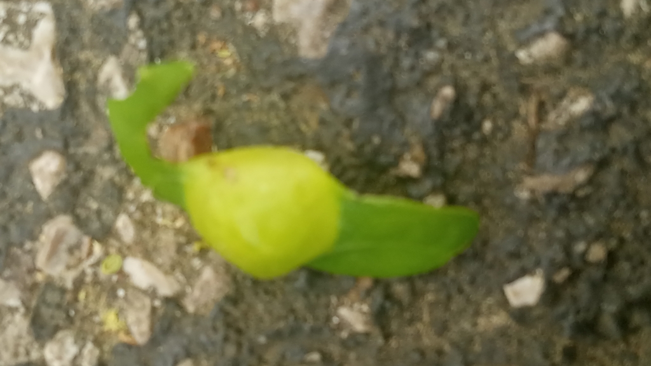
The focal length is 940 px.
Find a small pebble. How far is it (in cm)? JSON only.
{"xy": [61, 246], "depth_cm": 10.6}
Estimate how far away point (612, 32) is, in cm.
9.5
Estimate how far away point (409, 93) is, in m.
0.097
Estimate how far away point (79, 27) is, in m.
0.104
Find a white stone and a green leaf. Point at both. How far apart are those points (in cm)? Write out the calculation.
White stone: at (150, 277), depth: about 10.4 cm
Green leaf: at (397, 237), depth: about 9.3 cm
Difference across the image: about 2.7 cm
Depth difference = 10.4 - 9.3 = 1.1 cm
Total distance = sqrt(difference across the image^2 + depth difference^2) = sqrt(2.7^2 + 1.1^2) = 2.9 cm
